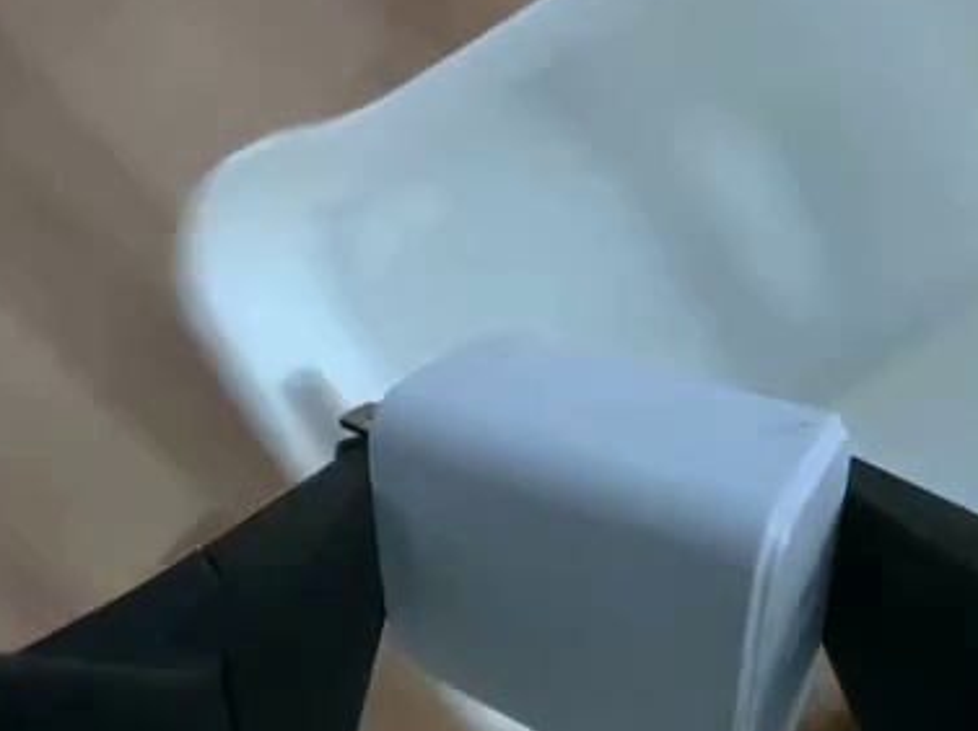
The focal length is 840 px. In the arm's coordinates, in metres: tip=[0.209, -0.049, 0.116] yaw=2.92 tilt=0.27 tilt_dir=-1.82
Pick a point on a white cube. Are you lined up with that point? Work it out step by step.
White cube: pixel (584, 561)
Spot straight below the gripper: (604, 472)
Offset right in the image ≈ -0.005 m
Offset up in the image ≈ -0.001 m
Image right, in the arm's axes = (cos(yaw), sin(yaw)) = (cos(2.92), sin(2.92)) = (-0.976, 0.220)
Image up, in the arm's axes = (-sin(yaw), cos(yaw)) = (-0.220, -0.976)
Move = offset right × image right + offset up × image up = -0.005 × (-0.976, 0.220) + (-0.001) × (-0.220, -0.976) = (0.005, 0.000) m
Goal = tip + move = (0.209, -0.049) + (0.005, 0.000) = (0.214, -0.049) m
Length of the move = √(0.005² + 0.000²) = 0.005 m
Lined up (within 0.02 m)? 0.005 < 0.02, so yes
